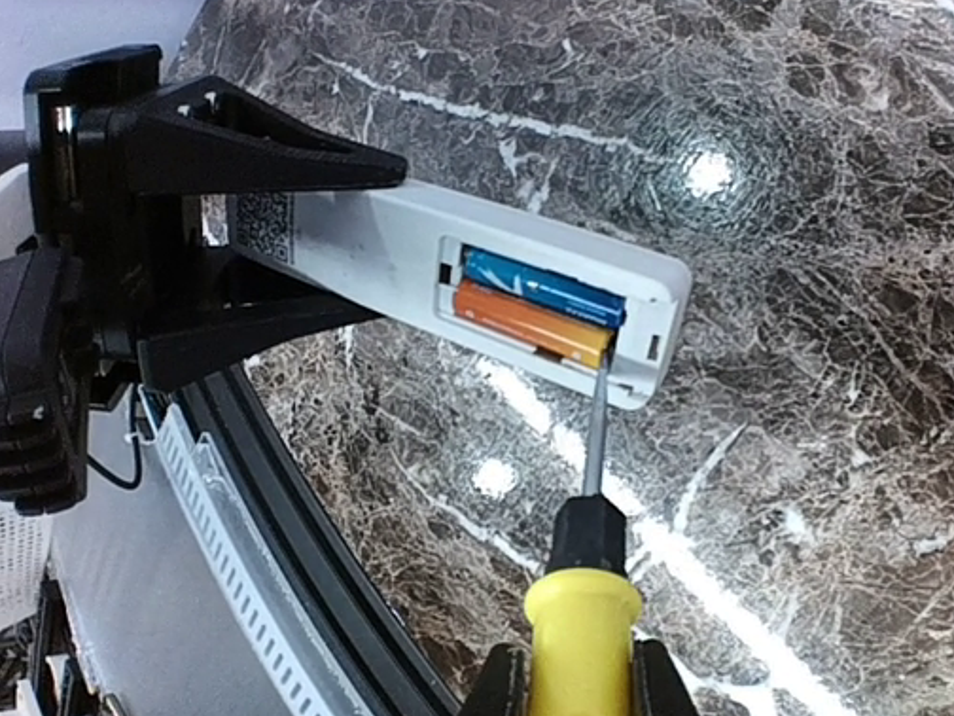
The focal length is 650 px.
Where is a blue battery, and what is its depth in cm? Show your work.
Location: (547, 290)
Opposite edges: (463, 261), (625, 315)
Size in the image = sqrt((625 - 463)**2 + (315 - 261)**2) = 171 px
Actual size ~ 4.3 cm
Depth = focal length * actual size / size in the image = 650 * 4.3 / 171 = 16.3 cm
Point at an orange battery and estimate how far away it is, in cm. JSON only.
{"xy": [540, 328], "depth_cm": 15.9}
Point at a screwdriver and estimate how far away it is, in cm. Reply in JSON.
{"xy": [582, 608], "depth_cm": 9.0}
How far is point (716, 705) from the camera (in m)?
0.21
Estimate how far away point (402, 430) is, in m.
0.29
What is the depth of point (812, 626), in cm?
19.5
